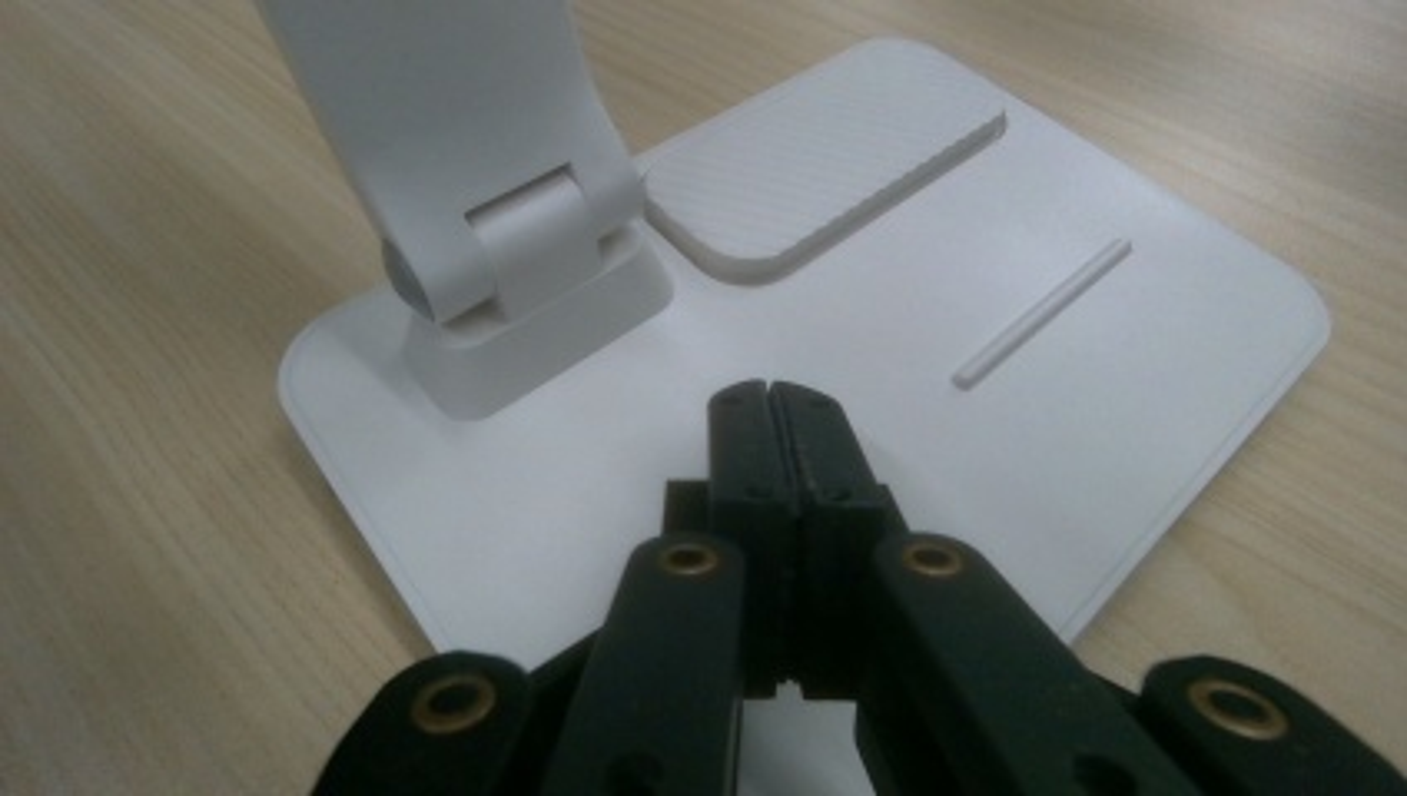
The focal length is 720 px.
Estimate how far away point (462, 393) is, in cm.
11.5
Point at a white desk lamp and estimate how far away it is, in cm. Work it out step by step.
Position in the image: (920, 257)
Endpoints: (303, 333), (1325, 333)
Apparent size = 1325 - 303 = 1022 px
True size ≈ 19.1 cm
Depth = focal length × true size / apparent size = 720 × 19.1 / 1022 = 13.5 cm
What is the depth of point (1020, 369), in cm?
13.0
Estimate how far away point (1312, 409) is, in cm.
14.3
